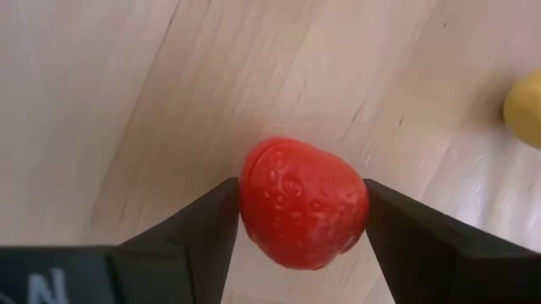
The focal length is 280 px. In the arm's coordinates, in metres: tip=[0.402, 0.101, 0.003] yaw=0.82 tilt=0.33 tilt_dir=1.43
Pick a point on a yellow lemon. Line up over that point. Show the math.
Yellow lemon: at (522, 100)
Going straight down, the gripper lands at: (296, 196)
Gap right in the picture ≈ 0.102 m
Gap up in the picture ≈ 0.038 m
Picture right, in the arm's axes = (cos(yaw), sin(yaw)) = (cos(0.82), sin(0.82)) = (0.682, 0.731)
Picture up, in the arm's axes = (-sin(yaw), cos(yaw)) = (-0.731, 0.682)
Move = gap right × picture right + gap up × picture up = 0.102 × (0.682, 0.731) + 0.038 × (-0.731, 0.682) = (0.042, 0.100) m
Target = tip + move = (0.402, 0.101) + (0.042, 0.100) = (0.444, 0.201) m
Distance to move = √(0.042² + 0.100²) = 0.108 m
Lined up before the move (within 0.02 m)? 0.108 ≥ 0.02, so no
